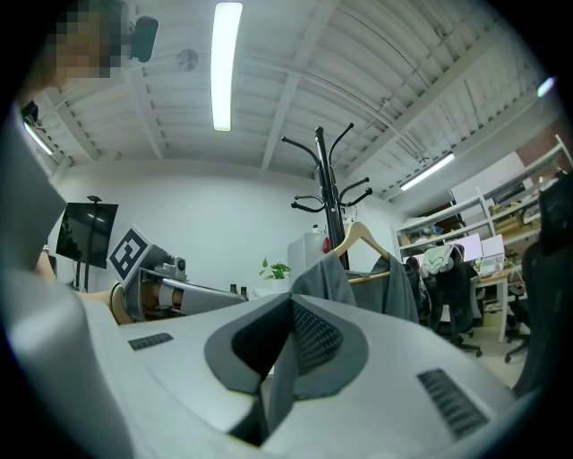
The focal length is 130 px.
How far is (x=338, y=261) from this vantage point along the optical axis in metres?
0.285

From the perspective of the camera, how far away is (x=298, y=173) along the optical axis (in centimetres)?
226.0

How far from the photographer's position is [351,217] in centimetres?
203.9

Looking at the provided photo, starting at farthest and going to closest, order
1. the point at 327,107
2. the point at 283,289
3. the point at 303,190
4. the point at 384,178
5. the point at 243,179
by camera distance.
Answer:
the point at 384,178 → the point at 303,190 → the point at 243,179 → the point at 327,107 → the point at 283,289

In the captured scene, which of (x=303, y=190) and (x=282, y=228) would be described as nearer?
(x=282, y=228)

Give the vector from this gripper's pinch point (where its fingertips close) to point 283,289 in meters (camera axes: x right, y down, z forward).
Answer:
(-0.025, 0.358, 0.774)

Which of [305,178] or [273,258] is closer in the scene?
[273,258]

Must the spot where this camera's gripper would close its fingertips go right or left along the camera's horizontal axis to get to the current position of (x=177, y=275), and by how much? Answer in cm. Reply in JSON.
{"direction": "left", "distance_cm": 14.7}

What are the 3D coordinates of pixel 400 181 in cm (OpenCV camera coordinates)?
(258.7, -109.3, 249.1)

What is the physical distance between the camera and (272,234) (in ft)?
5.764

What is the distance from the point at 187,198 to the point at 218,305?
1.949m

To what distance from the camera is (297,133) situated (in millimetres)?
1634

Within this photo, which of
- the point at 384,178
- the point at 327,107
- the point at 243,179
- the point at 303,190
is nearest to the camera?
the point at 327,107

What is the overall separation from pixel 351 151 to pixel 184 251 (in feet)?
9.004

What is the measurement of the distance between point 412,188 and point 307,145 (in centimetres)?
285.0

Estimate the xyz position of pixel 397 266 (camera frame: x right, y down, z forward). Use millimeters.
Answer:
(314, 109, 322)

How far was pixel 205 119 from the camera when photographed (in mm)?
1285

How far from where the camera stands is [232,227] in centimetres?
162.2

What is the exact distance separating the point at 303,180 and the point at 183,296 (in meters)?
2.330

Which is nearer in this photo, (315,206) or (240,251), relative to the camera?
(240,251)

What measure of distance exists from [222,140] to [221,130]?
2.081 feet

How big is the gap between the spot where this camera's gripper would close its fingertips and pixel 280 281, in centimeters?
81.2

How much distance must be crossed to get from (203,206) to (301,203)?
4.511ft

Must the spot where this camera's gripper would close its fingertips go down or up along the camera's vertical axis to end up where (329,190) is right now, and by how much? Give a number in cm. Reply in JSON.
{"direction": "up", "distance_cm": 18.3}

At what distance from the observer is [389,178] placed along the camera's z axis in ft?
8.050

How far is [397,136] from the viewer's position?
1311 mm

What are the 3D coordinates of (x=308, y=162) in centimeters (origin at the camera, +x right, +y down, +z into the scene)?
(34.8, -113.5, 216.6)
